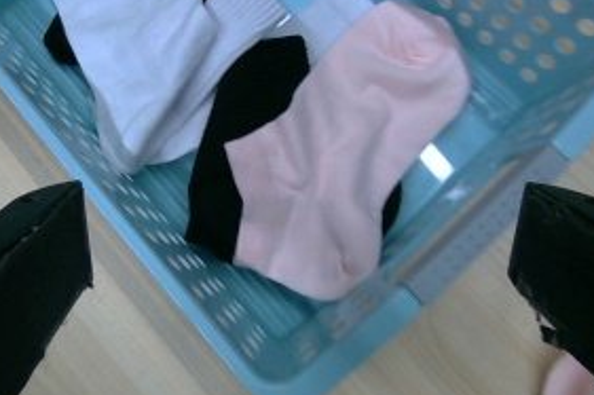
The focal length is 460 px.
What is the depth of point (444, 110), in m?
0.247
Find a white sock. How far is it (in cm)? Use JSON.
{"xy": [140, 26], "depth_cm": 25.5}
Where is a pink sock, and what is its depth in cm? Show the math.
Pixel: (320, 165)
Edge pixels: (265, 274), (407, 7)
Span in pixels = sqrt((407 - 265)**2 + (274 - 7)**2) = 302 px
True span ~ 16.4 cm
Depth = focal length * true span / span in pixels = 460 * 16.4 / 302 = 25.0 cm
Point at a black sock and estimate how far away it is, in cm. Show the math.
Pixel: (261, 81)
Edge pixels: (196, 244), (279, 38)
Span in pixels = sqrt((279 - 196)**2 + (244 - 38)**2) = 222 px
True span ~ 12.1 cm
Depth = focal length * true span / span in pixels = 460 * 12.1 / 222 = 25.1 cm
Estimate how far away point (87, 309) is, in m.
0.253
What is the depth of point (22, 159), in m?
0.273
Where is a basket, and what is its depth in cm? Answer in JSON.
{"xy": [561, 45], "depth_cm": 21.2}
